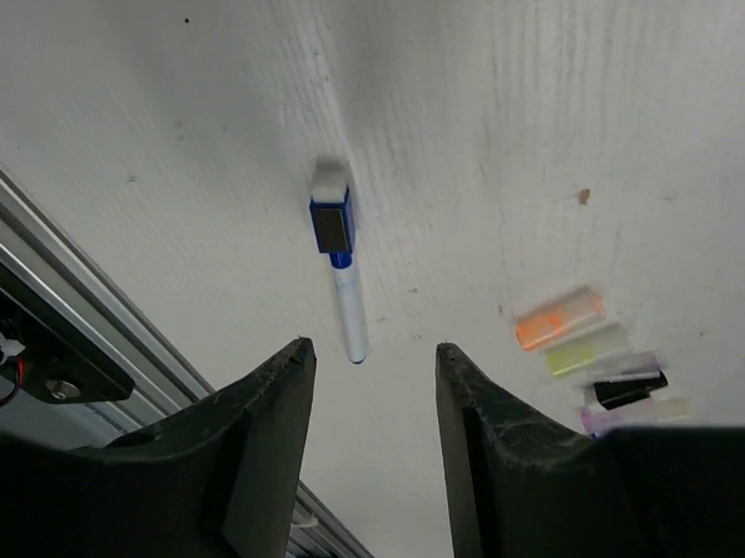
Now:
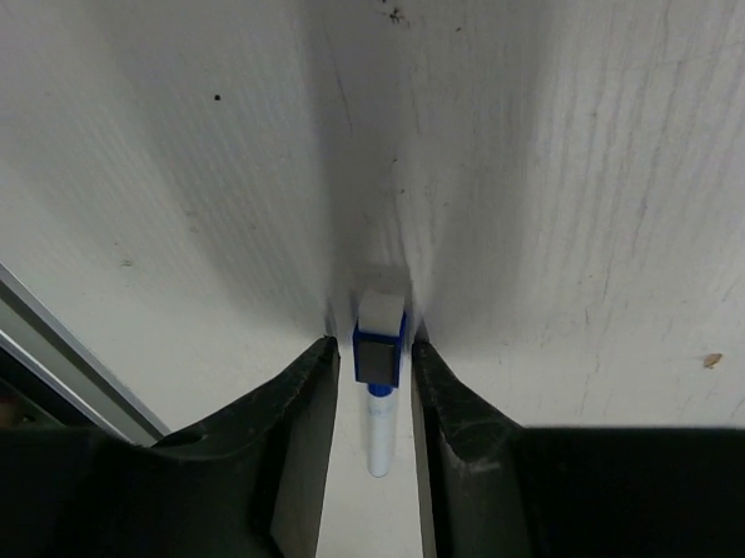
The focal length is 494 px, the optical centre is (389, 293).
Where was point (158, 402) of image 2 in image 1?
[167, 322]
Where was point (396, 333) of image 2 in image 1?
[341, 200]
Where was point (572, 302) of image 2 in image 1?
[468, 158]
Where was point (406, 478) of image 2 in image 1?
[384, 369]
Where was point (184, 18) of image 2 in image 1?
out of view
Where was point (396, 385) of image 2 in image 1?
[352, 253]
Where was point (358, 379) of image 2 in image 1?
[321, 250]
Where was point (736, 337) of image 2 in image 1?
[594, 170]
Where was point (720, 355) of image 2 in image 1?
[588, 190]
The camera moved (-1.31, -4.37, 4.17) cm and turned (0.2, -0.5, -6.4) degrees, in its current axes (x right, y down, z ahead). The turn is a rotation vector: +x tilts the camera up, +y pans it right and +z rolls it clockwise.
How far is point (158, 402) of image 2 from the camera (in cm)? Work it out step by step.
Same point in image 1: (167, 322)
Lens distortion: small
Without the rotation = (167, 322) rotated by (-0.2, 0.5, 6.4) degrees = (170, 299)
Disparity in y = 299 - 402 = -103 px
Pixels from centre = 299 - 293 = 6 px
Depth = (focal length * move down - pixels from centre * move ahead) / disparity = (494 * (-4.37) - 6 * 4.17) / (-103) = (-2158.78 - 25.02) / (-103) = -2183.8 / (-103) = 21.2 cm
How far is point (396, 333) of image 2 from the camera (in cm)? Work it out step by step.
Same point in image 1: (341, 200)
Lens distortion: small
Without the rotation = (341, 200) rotated by (-0.2, 0.5, 6.4) degrees = (356, 197)
Disparity in y = 197 - 333 = -136 px
Pixels from centre = 197 - 293 = -96 px
Depth = (focal length * move down - pixels from centre * move ahead) / disparity = (494 * (-4.37) - (-96) * 4.17) / (-136) = (-2158.78 - (-400.32)) / (-136) = -1758.46 / (-136) = 12.9 cm
